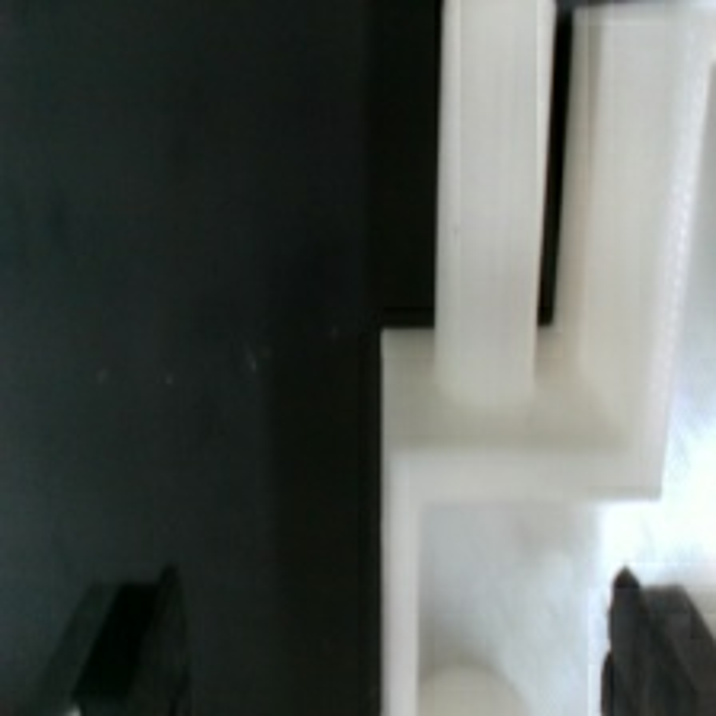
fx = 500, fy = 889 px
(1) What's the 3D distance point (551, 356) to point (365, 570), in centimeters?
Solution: 4.2
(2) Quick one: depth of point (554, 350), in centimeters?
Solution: 8.9
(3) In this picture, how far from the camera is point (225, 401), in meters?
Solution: 0.094
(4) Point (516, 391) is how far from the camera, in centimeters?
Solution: 7.8
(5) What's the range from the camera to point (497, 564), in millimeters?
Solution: 98
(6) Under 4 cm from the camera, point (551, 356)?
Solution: No
